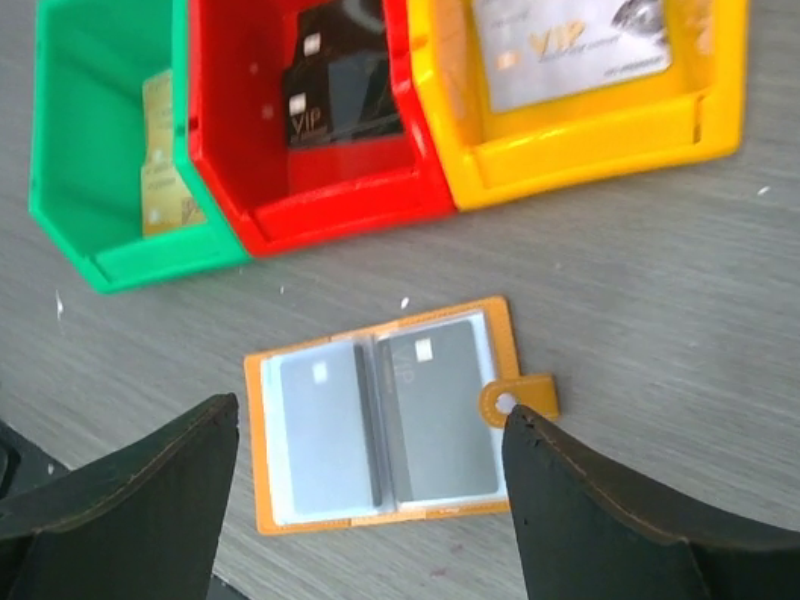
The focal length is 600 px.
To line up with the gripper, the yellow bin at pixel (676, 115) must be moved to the left in this image.
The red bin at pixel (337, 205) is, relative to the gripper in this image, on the left.
